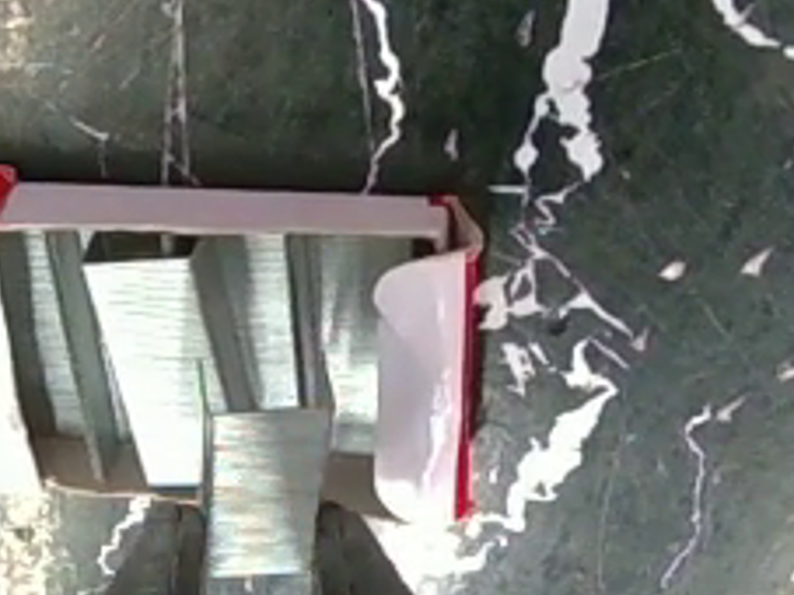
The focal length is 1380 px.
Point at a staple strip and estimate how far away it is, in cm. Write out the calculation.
Pixel: (271, 474)
Edge pixels: (269, 411), (269, 575)
Span in the image = 575 − 411 = 164 px
True span ≈ 1.8 cm
Distance = focal length × true span / span in the image = 1380 × 1.8 / 164 = 15.1 cm
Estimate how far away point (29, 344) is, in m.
0.152
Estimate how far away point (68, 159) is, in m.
0.147
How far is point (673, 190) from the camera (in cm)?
13.6
